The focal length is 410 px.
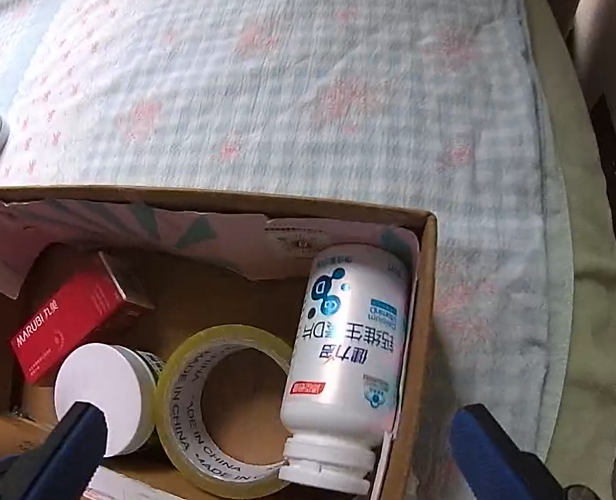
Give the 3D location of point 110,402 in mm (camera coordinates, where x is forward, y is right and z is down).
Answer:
(198, -110, 83)

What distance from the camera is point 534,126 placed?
0.25 m

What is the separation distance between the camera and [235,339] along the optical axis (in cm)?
20.9

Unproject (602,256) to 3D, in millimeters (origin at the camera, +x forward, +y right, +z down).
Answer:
(239, 211, -2)

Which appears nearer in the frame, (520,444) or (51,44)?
(520,444)

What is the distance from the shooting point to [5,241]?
0.26m

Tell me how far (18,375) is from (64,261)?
0.350 ft

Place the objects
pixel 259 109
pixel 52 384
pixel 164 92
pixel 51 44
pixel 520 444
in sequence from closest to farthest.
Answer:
pixel 520 444 → pixel 52 384 → pixel 259 109 → pixel 164 92 → pixel 51 44

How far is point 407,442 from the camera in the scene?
0.422 feet

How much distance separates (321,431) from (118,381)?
123 millimetres

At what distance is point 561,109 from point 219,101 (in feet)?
0.90

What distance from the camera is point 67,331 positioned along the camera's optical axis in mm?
229

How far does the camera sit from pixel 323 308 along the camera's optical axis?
171mm

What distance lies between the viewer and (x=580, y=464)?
0.644ft

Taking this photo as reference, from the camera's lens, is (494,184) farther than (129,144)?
No

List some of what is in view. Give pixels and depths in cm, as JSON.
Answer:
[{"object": "bottle", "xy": [352, 356], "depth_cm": 15.6}, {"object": "jar", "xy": [100, 393], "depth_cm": 20.1}, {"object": "tape roll", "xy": [224, 410], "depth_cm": 23.6}, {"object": "bed", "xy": [275, 35], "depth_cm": 32.1}, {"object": "carton", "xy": [73, 319], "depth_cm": 23.1}]

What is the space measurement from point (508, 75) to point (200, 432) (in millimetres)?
333

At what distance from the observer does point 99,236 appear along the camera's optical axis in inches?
10.03
